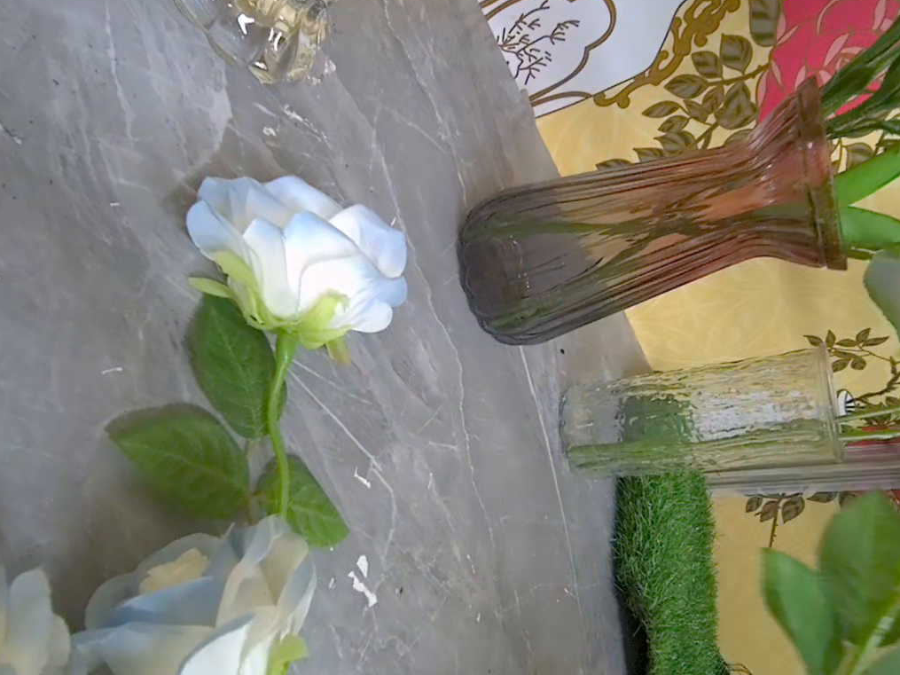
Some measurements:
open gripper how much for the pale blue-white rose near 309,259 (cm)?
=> Looks like 5.4 cm.
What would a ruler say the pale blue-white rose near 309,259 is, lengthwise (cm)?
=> About 8.7 cm, I think.
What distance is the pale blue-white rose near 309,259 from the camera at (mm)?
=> 219 mm.
